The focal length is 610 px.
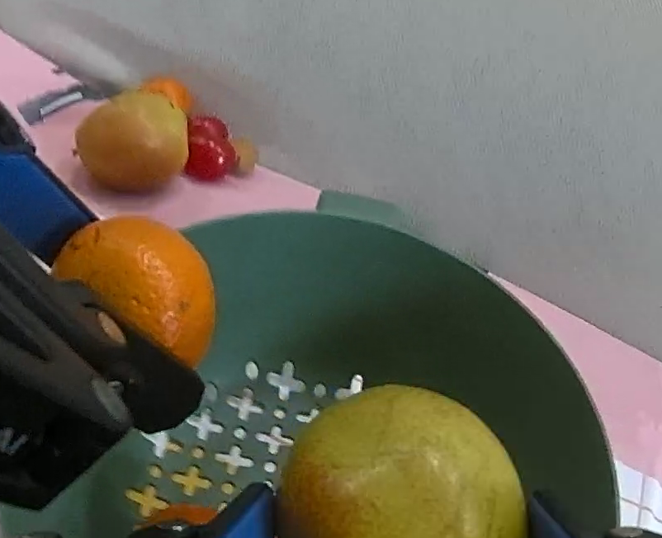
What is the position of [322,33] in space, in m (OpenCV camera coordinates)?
(-0.009, -0.158, 0.397)

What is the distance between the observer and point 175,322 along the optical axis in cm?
13.9

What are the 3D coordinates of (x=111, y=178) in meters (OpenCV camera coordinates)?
(-0.129, -0.055, 0.347)

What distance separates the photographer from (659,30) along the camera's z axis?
328mm

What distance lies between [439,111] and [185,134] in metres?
0.157

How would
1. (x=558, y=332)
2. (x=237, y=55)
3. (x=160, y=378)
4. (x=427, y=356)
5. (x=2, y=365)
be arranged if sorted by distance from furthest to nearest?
(x=237, y=55) > (x=558, y=332) > (x=427, y=356) > (x=160, y=378) > (x=2, y=365)

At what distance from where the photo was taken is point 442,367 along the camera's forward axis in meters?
0.252

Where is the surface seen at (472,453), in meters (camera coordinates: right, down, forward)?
(0.029, 0.038, 0.124)

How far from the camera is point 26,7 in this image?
481 mm

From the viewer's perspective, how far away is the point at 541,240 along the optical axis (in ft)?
1.253

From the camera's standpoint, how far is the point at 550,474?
20.8 centimetres

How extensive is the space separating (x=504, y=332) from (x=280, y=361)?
0.103 metres

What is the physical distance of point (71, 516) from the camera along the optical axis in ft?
0.649

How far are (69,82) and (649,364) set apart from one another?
1.539 ft

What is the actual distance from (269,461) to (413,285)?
0.317ft

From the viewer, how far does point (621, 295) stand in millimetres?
372

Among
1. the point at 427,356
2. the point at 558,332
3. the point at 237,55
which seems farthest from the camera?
the point at 237,55

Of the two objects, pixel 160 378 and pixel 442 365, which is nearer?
pixel 160 378

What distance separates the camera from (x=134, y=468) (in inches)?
9.36

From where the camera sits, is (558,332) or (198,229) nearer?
(198,229)

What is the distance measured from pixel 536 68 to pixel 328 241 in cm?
20.3

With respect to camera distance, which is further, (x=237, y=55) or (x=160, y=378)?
(x=237, y=55)

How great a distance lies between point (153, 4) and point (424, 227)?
0.877 ft
